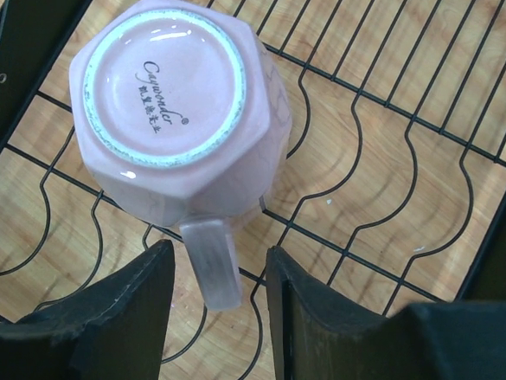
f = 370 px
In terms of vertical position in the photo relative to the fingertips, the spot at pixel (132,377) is further down.
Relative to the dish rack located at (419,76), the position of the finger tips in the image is lower.
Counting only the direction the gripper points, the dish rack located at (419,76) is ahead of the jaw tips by 5.6 inches.
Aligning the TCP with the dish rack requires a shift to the right.
